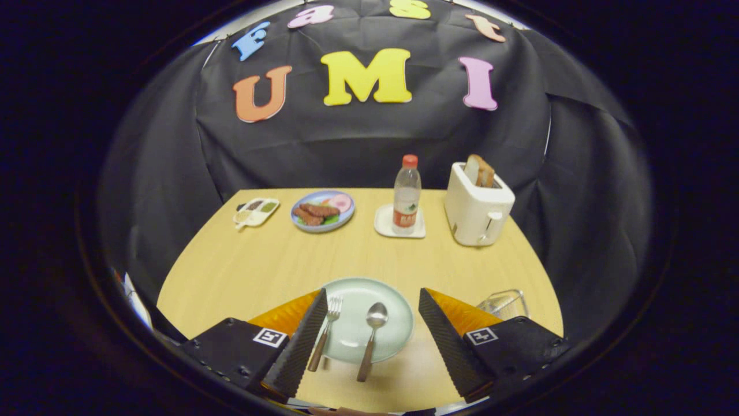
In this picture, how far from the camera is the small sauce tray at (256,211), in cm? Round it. 56 centimeters
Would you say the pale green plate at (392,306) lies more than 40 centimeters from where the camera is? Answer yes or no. no
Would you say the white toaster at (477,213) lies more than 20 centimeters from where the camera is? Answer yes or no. yes
